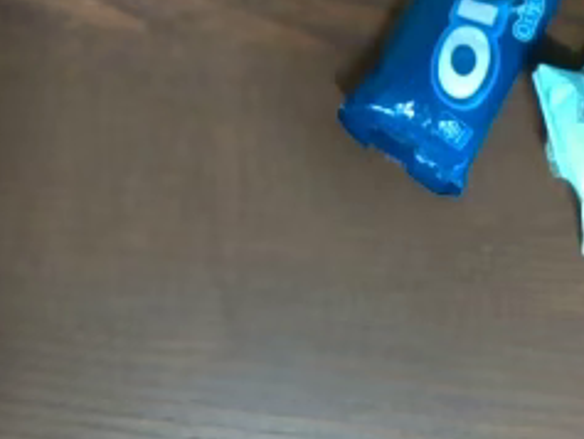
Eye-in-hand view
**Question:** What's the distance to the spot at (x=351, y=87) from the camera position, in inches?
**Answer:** 14.0 inches.

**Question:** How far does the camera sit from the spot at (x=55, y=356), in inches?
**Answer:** 13.9 inches.

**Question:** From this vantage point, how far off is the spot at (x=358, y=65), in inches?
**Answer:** 14.0 inches.

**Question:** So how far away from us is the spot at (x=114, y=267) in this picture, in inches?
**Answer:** 14.0 inches.

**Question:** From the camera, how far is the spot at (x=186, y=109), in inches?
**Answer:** 14.1 inches.

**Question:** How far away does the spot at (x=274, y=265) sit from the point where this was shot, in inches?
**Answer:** 13.8 inches.

